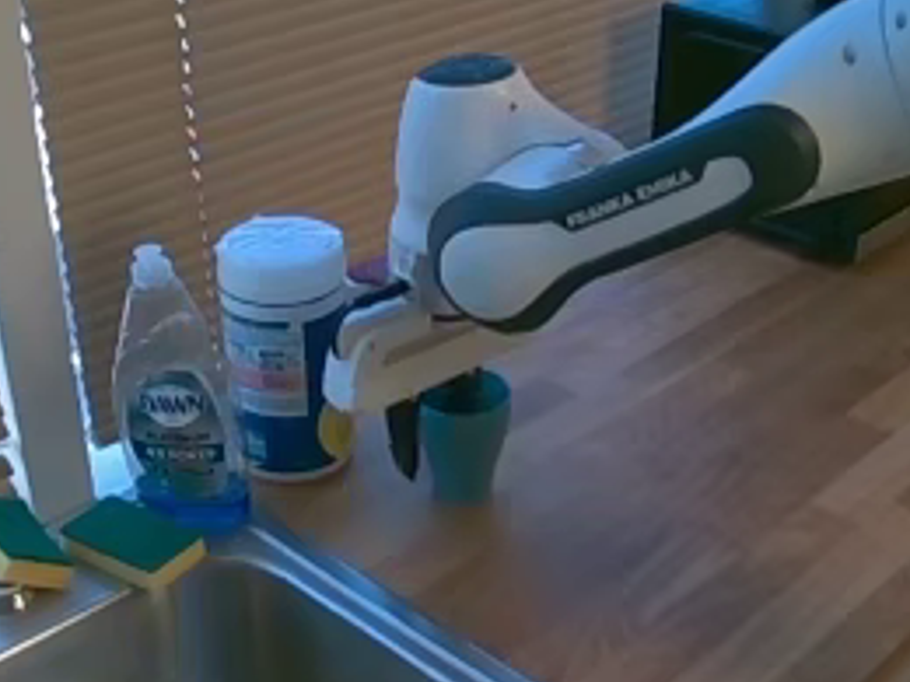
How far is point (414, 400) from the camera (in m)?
1.09
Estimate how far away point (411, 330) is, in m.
1.03
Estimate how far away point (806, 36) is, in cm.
79.6
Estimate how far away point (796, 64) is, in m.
0.79
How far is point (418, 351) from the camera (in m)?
1.05
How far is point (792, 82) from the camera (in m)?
0.78
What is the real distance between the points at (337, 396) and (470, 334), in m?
0.12
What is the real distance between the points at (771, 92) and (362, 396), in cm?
38.3
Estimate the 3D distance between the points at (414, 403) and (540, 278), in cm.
25.5
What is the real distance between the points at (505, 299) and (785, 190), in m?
0.18
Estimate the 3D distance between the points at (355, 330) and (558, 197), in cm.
22.4
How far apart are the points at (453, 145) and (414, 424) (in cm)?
25.0
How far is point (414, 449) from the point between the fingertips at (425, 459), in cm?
3.9
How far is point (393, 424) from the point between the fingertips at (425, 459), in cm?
6.1
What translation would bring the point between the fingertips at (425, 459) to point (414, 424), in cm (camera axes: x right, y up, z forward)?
-0.9, 3.0, -5.3
